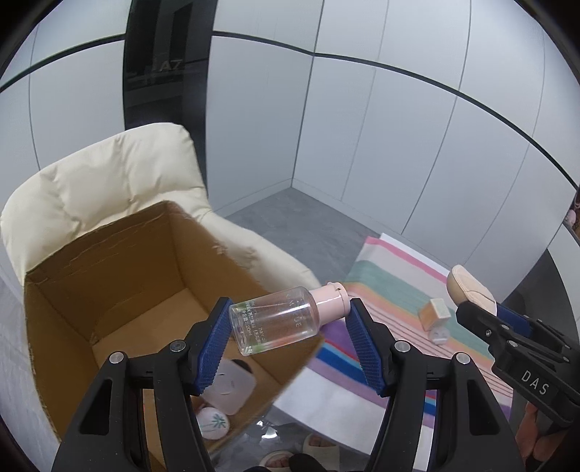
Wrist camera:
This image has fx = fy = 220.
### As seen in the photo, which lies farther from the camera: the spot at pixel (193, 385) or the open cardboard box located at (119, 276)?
My answer is the open cardboard box located at (119, 276).

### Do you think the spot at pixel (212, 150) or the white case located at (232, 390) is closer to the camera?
The white case located at (232, 390) is nearer the lens.

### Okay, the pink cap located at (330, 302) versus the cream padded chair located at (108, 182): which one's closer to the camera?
the pink cap

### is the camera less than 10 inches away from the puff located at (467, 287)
Yes.

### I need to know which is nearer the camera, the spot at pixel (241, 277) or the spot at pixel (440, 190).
The spot at pixel (241, 277) is nearer the lens.

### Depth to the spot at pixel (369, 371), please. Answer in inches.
Its depth is about 2.9 inches.

